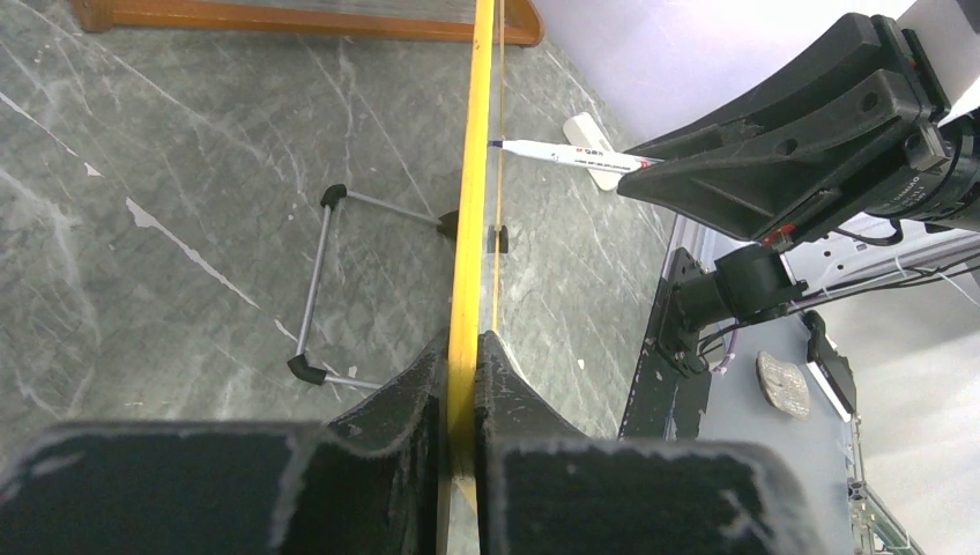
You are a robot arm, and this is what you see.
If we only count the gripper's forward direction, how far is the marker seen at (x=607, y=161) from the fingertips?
13.1 centimetres.
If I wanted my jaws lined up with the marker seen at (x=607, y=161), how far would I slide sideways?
Right by 6.6 centimetres.
